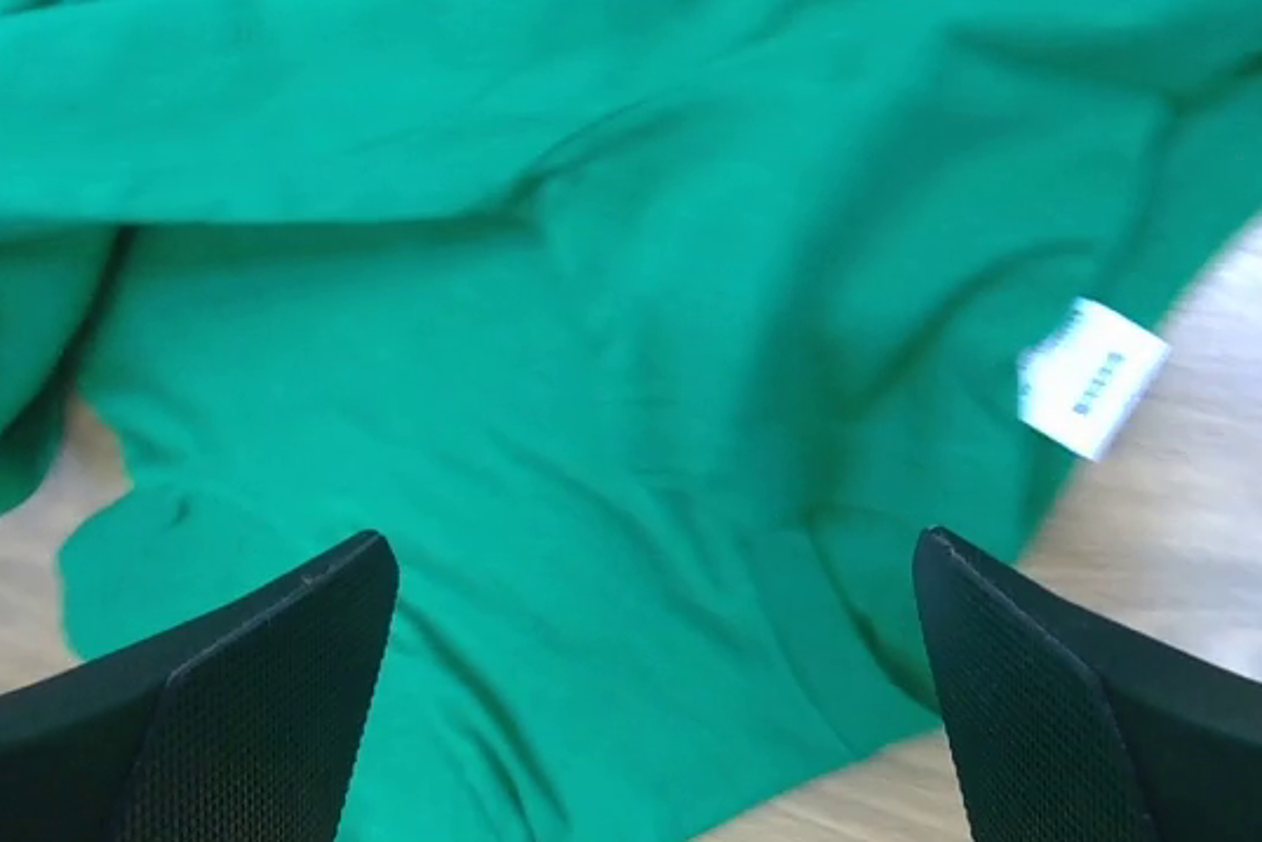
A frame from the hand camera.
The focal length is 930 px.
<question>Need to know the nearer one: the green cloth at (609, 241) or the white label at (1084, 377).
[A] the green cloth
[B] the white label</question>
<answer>B</answer>
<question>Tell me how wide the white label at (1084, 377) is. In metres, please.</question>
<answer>0.024m.</answer>
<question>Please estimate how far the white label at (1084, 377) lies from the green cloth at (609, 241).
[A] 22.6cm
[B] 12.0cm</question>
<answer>B</answer>
